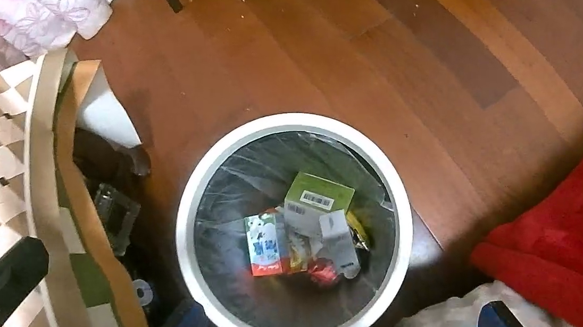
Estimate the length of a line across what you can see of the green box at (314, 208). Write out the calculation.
Actual size ≈ 8.2 cm
Edge pixels: (305, 235), (325, 179)
Size in pixels = sqrt((325 - 305)^2 + (235 - 179)^2) = 59 px
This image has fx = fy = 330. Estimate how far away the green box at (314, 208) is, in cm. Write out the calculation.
Distance from the camera = focal length * actual size / size in pixels = 330 * 8.2 / 59 = 45.9 cm
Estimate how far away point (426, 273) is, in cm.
55.8
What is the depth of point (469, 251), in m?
0.56
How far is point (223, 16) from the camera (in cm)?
65.7
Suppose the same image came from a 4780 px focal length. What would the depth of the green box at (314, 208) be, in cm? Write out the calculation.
Distance from the camera = focal length * actual size / size in pixels = 4780 * 8.2 / 59 = 664.3 cm
